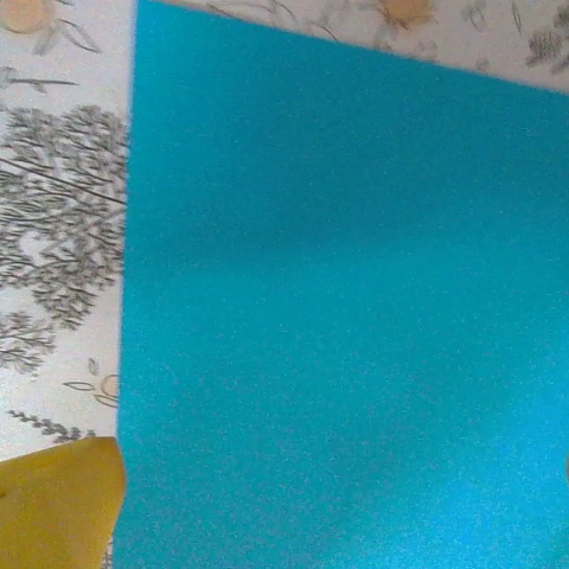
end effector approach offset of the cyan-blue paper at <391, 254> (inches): 2.9
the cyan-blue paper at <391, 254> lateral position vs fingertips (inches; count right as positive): +0.6
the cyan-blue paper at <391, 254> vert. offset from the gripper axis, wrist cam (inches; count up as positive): +0.6
